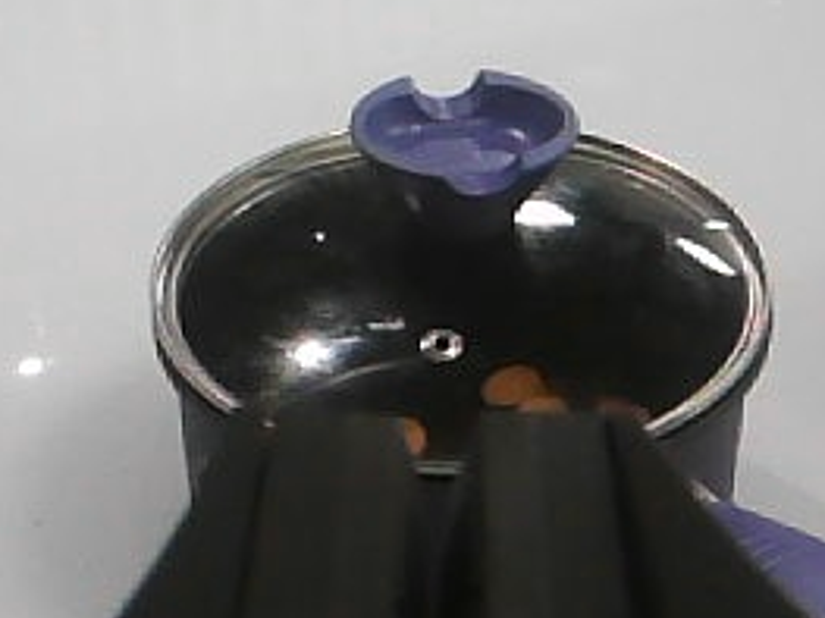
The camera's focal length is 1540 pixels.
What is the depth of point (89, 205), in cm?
64.1
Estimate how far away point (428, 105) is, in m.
0.430
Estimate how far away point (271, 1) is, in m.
0.823
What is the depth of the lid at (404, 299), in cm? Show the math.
Physical span ≈ 16.7 cm
Opposite edges: (155, 299), (766, 299)
Span in pixels = 766 - 155 = 611 px
Distance from the camera = focal length · physical span / span in pixels = 1540 · 16.7 / 611 = 42.1 cm
